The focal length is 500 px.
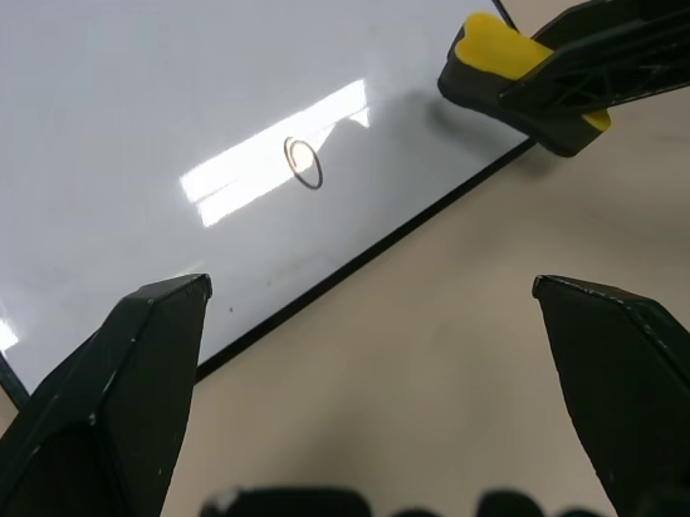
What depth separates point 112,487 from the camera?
62 millimetres

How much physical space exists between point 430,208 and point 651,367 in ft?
0.551

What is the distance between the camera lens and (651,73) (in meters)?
0.157

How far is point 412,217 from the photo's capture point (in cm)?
22.8

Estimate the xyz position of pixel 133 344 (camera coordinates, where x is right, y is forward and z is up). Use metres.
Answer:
(-0.029, 0.067, -0.012)

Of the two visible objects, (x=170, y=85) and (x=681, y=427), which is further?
(x=170, y=85)

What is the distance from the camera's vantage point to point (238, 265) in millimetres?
188

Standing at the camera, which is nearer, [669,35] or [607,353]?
[607,353]

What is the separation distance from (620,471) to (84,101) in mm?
190

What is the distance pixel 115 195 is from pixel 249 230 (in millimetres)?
50

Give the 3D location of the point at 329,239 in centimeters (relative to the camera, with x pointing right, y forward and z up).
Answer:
(-0.6, 20.8, 0.8)

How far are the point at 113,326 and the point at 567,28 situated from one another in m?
0.194

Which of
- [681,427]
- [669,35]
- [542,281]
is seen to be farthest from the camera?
[669,35]

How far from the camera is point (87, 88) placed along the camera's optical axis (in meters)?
0.175

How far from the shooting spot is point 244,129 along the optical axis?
0.654 feet

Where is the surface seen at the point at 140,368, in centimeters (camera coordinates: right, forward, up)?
(-2.8, 6.7, -1.5)

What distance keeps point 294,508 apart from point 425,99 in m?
0.218

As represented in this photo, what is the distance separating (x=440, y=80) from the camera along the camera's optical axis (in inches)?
7.70

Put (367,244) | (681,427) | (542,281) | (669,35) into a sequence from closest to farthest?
(681,427) < (542,281) < (669,35) < (367,244)

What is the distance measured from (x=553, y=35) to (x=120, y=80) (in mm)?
167

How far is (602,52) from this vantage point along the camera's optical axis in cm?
16.0

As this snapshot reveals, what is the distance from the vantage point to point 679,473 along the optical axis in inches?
2.60
